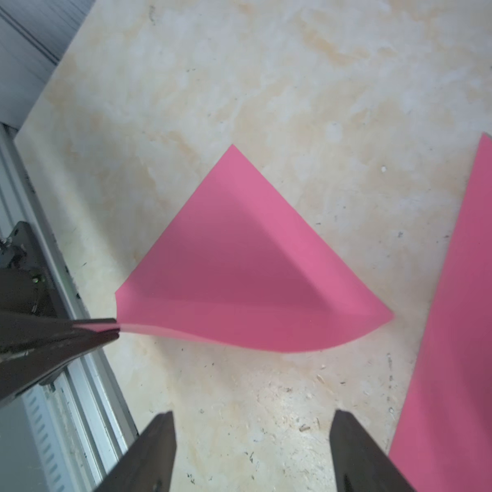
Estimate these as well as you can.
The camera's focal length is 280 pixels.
The pink triangle at (240, 279) lies roughly 14.2cm from the fingertips.
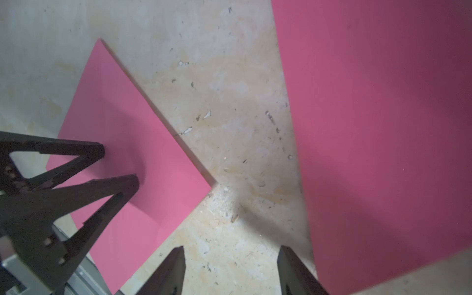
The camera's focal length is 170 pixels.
The pink paper at (110, 117) lies roughly 16.9cm from the fingertips.
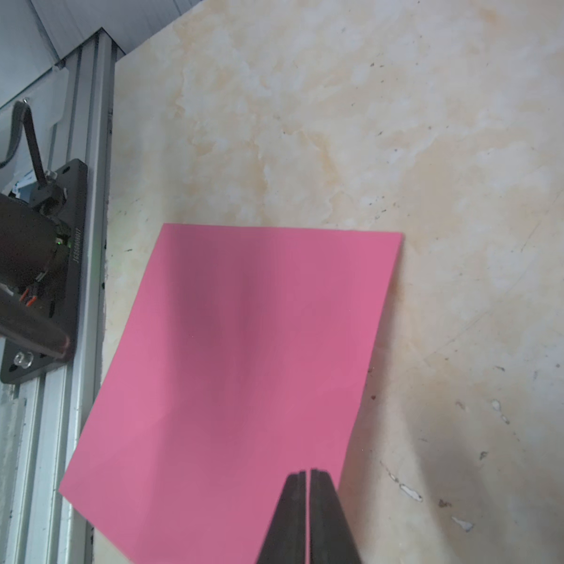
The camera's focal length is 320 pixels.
The pink paper at (226, 406) lies roughly 9.8cm from the fingertips.
